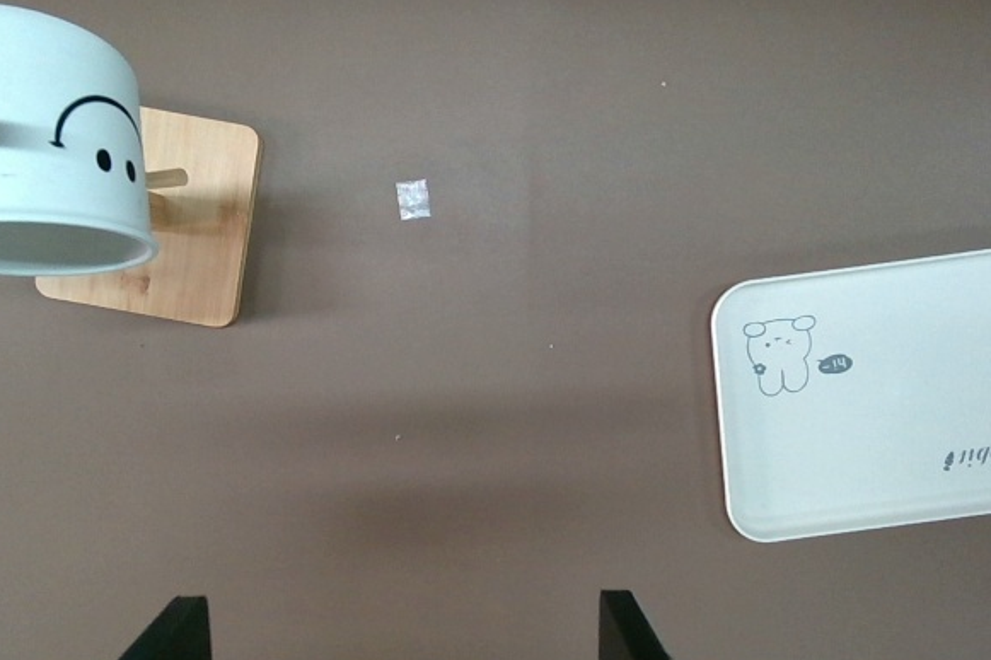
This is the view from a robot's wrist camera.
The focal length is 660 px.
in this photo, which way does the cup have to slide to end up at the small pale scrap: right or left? right
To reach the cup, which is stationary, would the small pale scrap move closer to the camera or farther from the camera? closer
